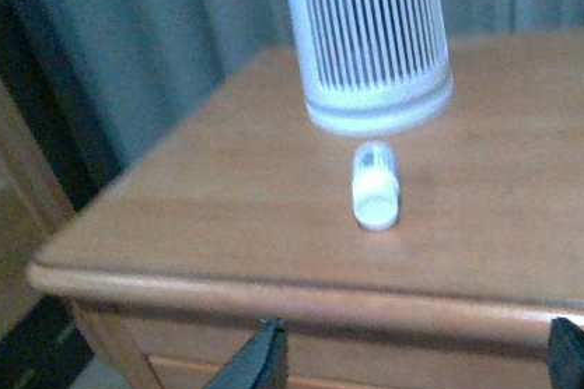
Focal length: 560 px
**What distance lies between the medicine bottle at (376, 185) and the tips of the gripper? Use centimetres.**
About 22.3 cm straight-line.

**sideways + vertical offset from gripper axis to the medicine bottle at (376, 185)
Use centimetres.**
Shift 0.4 cm left and 7.7 cm down.

